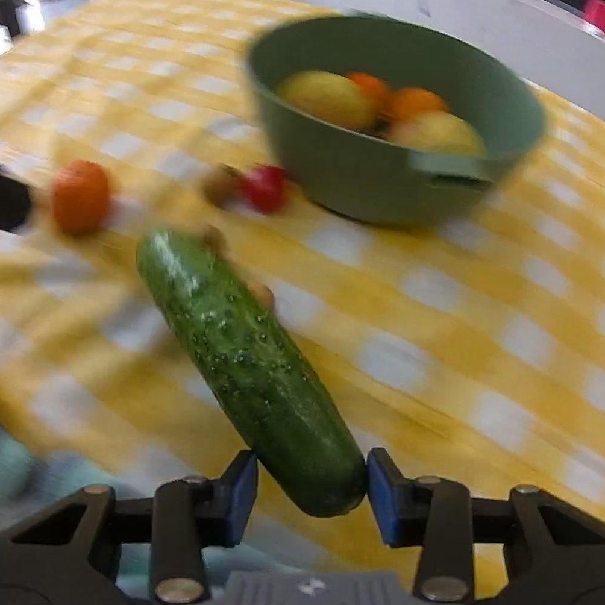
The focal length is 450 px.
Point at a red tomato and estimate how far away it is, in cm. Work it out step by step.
Location: (264, 184)
Opposite edges: (241, 189), (285, 189)
Apparent size = 285 - 241 = 44 px
Actual size ≈ 2.6 cm
Depth = focal length * actual size / apparent size = 450 * 2.6 / 44 = 26.6 cm
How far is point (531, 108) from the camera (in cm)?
23.9
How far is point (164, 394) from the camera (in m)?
0.203
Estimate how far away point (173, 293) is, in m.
0.138
